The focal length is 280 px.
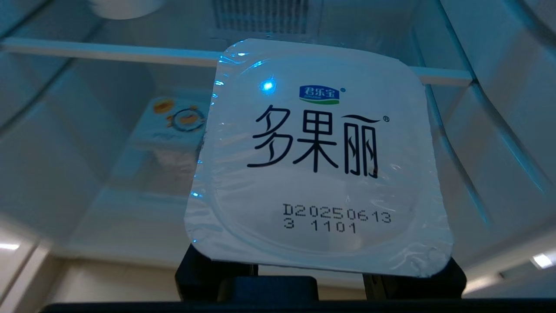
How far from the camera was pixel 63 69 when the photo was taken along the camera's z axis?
9.15 inches

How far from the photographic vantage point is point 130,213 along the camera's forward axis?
28.2 cm

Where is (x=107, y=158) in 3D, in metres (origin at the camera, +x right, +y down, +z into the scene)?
(-0.182, 0.001, 0.298)

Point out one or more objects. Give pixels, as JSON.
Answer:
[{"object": "thin white wire shelf", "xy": [109, 46]}, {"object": "cup", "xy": [319, 152]}]

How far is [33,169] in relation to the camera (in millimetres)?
222

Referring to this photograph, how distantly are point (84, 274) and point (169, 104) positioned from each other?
201 mm

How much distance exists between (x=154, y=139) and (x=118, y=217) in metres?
0.087

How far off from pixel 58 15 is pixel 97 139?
0.373 feet

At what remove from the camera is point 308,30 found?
0.891ft

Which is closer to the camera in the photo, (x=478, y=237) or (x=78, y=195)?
(x=478, y=237)

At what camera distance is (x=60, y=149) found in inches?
9.56

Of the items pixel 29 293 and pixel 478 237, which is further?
pixel 29 293

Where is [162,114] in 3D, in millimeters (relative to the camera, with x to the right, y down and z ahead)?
(-116, -43, 281)

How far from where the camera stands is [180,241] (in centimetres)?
26.7

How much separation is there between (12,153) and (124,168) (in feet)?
0.344

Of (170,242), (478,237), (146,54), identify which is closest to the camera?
(478,237)

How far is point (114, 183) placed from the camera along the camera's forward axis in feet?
0.976

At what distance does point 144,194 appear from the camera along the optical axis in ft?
0.957
